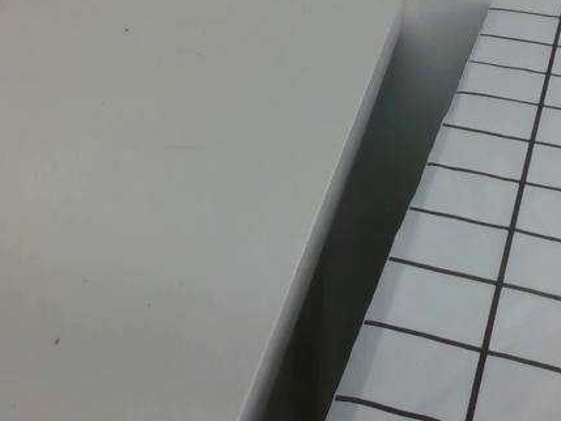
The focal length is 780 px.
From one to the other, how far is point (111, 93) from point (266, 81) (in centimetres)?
9.3

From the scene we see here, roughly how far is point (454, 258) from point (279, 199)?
0.09 metres

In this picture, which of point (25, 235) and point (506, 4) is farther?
point (506, 4)

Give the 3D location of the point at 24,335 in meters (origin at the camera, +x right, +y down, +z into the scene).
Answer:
(-0.103, 0.051, 0.327)

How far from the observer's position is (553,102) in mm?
455

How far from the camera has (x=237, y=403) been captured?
0.29 metres

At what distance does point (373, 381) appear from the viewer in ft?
0.98

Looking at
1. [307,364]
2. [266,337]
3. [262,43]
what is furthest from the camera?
[262,43]

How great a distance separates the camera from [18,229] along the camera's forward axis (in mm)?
381

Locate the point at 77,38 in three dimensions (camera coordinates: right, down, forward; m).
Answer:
(-0.134, -0.115, 0.537)

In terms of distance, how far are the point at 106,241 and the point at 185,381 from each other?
0.10m

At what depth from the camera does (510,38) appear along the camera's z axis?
51.8cm

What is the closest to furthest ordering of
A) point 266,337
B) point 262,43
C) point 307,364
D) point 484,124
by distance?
point 266,337 → point 307,364 → point 484,124 → point 262,43

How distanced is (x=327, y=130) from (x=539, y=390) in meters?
0.20

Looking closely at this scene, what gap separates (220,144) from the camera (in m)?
0.43

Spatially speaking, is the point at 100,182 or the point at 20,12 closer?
the point at 100,182

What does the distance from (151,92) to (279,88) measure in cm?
7.7

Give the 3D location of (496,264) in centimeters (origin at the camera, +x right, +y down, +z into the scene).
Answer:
(9.7, 2.5, 34.8)

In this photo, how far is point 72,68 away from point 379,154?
28.0cm

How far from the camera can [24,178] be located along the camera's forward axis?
0.41 meters

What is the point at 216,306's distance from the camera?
1.100 feet

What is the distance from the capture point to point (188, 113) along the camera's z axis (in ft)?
1.51

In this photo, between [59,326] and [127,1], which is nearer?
[59,326]
